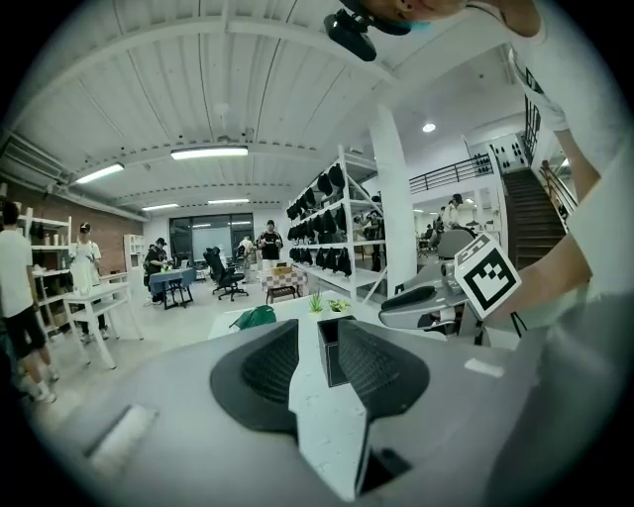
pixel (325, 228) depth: 1.6 metres
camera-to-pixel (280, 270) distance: 2.0 metres
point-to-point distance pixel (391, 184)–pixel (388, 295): 1.2 metres
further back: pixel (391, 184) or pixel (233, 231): pixel (233, 231)
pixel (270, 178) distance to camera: 3.6 metres
